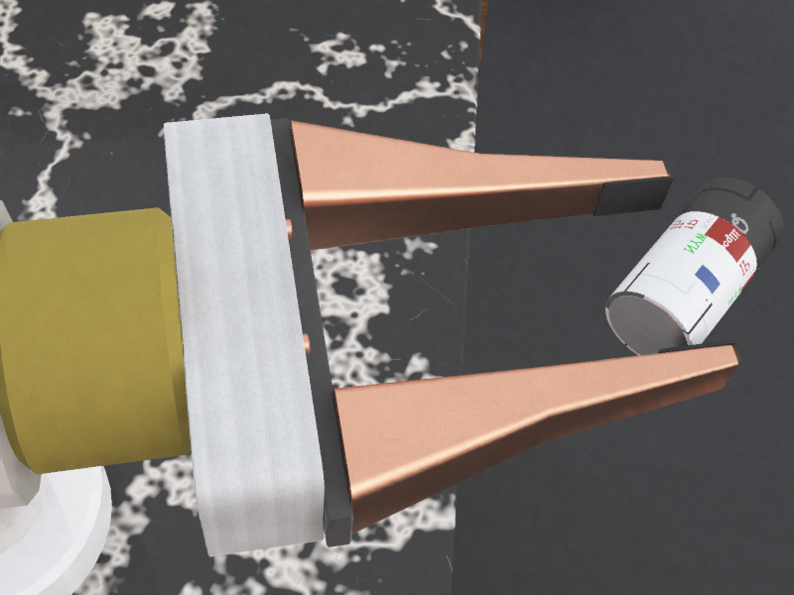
Query: camera to the battery at pixel (696, 268) distance pls
Report lengths in centimetres. Number only.
Result: 29.1
Query: How far from the camera would you say the surface at (138, 333) is, in centimetres? Number only.
Result: 25.5
Query: What's the depth of the surface at (576, 49) in this frame, in centimetres? Number only.
Result: 215.7
Query: If I'm looking through this camera, how far away is the surface at (39, 528), in centimetres? Number only.
Result: 57.1
